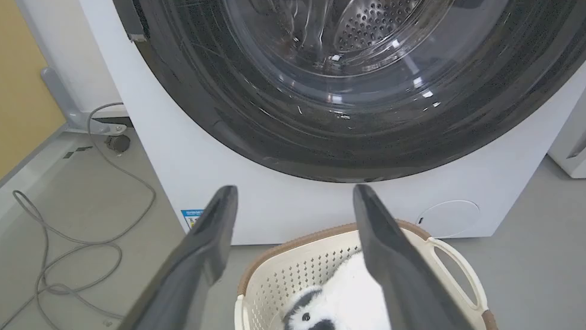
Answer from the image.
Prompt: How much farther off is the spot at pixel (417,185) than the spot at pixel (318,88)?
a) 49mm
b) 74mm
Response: b

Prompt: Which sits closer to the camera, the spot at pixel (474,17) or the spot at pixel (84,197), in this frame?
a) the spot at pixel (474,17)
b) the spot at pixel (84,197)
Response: a

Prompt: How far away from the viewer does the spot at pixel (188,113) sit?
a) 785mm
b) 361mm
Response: b

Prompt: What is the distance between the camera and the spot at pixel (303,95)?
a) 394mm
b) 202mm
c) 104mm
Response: a

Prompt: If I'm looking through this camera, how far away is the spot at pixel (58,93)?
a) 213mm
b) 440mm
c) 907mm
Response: c

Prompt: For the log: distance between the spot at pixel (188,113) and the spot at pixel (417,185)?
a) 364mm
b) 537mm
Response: a

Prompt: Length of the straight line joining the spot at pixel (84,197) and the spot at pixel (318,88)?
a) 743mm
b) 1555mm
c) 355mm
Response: a

